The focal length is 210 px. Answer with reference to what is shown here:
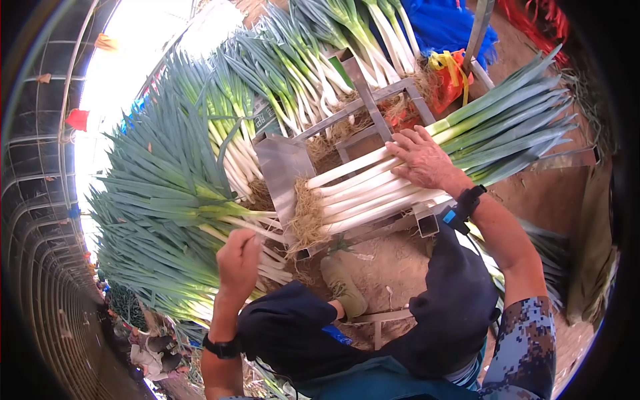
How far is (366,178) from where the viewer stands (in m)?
0.47

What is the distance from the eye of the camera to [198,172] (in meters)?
0.71

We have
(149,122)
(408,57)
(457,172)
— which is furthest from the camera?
(149,122)

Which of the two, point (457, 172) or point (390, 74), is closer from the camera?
point (457, 172)

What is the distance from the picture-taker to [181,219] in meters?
0.64

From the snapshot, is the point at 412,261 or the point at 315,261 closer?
the point at 412,261

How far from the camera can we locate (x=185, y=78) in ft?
2.30

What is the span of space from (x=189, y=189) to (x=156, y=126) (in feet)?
1.16

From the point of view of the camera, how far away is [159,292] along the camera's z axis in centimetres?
71.4

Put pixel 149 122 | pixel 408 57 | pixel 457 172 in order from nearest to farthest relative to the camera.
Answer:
pixel 457 172, pixel 408 57, pixel 149 122

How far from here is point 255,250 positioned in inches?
12.40

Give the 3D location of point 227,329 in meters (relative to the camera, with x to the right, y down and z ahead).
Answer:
(-0.140, 0.208, 0.267)

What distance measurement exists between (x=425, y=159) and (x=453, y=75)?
35.6 centimetres

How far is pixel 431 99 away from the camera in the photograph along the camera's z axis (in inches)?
18.73

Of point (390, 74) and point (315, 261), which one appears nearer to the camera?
point (390, 74)

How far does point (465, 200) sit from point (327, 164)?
525 millimetres

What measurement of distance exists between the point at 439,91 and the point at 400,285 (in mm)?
667

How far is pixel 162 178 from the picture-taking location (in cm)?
60.6

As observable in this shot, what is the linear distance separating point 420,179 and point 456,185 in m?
0.08

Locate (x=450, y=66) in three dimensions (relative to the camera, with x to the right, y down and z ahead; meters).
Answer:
(0.414, -0.407, 0.408)

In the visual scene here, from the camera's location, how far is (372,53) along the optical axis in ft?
1.82

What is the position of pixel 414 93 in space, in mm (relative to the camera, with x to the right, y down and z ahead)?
(253, -269, 414)

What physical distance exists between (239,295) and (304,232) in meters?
0.20
